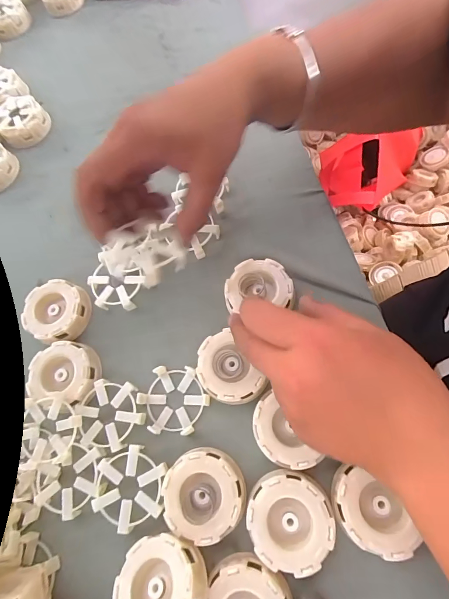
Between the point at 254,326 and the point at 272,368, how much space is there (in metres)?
0.028

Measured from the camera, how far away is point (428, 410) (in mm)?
182

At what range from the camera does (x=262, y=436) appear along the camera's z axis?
0.254 metres

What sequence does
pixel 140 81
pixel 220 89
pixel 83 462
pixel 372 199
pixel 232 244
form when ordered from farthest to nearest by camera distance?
pixel 372 199, pixel 140 81, pixel 232 244, pixel 83 462, pixel 220 89

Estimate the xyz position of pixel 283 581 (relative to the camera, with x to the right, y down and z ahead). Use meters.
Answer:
(0.040, 0.192, 0.225)

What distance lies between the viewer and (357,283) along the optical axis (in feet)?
0.996

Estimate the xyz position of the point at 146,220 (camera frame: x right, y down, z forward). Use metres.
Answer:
(-0.062, -0.062, 0.262)

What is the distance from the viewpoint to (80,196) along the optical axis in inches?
8.56

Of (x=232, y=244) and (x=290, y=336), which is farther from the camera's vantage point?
(x=232, y=244)

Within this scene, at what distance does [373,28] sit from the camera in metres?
0.254

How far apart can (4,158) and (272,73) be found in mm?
324

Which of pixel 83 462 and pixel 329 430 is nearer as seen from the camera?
pixel 329 430

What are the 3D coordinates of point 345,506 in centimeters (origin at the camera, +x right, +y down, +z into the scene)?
(8.4, 14.4, 23.0)

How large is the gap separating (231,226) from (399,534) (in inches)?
11.21

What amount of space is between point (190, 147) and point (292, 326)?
133mm

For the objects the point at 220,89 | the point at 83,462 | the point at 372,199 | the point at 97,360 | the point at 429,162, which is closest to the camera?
the point at 220,89

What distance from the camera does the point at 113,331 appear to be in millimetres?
319

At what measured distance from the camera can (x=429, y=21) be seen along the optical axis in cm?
26.1

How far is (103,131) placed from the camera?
1.342ft

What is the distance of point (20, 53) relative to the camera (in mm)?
460

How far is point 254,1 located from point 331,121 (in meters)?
1.380

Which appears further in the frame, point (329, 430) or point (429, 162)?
point (429, 162)

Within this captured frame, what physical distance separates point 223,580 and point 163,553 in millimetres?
44
